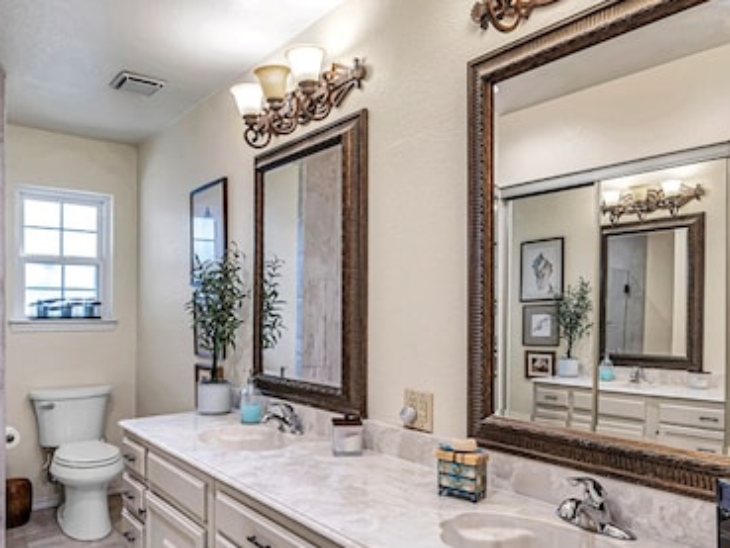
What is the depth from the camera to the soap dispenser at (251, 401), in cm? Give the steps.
Edge pixels: (251, 379), (251, 424)
Actual size parallel to the image plane ≈ 19.5 cm
Apparent size = 424 − 379 = 45 px
Focal length ≈ 610 px
Depth = focal length × actual size ÷ apparent size = 610 × 19.5 ÷ 45 = 264.3 cm
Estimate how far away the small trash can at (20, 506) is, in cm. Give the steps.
Edge pixels: (19, 477), (19, 527)
Actual size parallel to the image plane ≈ 29.2 cm
Apparent size = 527 − 477 = 50 px
Depth = focal length × actual size ÷ apparent size = 610 × 29.2 ÷ 50 = 356.2 cm
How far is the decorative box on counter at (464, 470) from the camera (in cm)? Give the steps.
Edge pixels: (471, 439), (471, 501)
Actual size parallel to the image plane ≈ 16.1 cm
Apparent size = 501 − 439 = 62 px
Depth = focal length × actual size ÷ apparent size = 610 × 16.1 ÷ 62 = 158.4 cm
